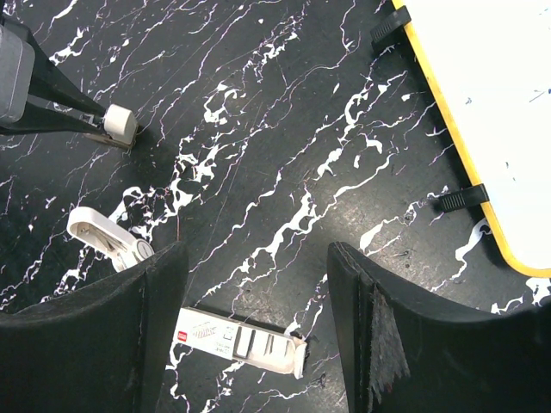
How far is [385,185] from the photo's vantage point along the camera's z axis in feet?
0.919

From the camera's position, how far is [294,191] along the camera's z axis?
11.66 inches

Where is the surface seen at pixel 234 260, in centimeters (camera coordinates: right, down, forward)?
(-3.7, 4.5, 30.1)

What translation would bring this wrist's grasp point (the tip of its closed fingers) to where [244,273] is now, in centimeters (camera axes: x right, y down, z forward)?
(-1.9, 3.9, 14.8)

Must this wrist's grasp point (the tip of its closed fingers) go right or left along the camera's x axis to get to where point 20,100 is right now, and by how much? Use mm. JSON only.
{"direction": "left", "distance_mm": 119}

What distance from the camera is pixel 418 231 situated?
0.270 meters

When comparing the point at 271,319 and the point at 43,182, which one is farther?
the point at 43,182

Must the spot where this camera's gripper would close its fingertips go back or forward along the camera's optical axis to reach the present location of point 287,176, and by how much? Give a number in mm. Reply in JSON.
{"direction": "forward", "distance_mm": 150}

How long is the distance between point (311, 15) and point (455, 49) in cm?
13.6

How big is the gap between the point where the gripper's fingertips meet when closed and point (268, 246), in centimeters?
14.7

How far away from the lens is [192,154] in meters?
0.322

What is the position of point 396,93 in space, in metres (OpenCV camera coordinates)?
(0.102, -0.099, 0.287)

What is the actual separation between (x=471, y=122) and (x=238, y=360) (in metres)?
0.255

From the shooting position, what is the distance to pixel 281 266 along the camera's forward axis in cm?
29.1

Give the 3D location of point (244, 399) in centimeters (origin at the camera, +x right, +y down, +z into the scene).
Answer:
(-2.6, 16.1, 28.5)

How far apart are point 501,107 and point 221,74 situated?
235 mm

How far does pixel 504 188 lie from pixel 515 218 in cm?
2.2

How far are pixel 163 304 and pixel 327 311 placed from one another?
0.191 meters

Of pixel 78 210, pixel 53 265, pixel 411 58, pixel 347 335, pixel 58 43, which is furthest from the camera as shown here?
pixel 58 43

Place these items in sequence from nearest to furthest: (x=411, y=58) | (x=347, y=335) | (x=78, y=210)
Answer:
(x=347, y=335)
(x=78, y=210)
(x=411, y=58)

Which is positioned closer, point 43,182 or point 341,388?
point 341,388

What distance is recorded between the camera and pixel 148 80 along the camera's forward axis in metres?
0.342

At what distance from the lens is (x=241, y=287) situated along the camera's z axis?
296 millimetres

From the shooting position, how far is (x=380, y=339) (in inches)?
3.28

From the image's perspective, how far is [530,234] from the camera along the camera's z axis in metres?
0.222

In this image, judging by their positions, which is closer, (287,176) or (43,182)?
(287,176)

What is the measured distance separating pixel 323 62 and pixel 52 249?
32.5 centimetres
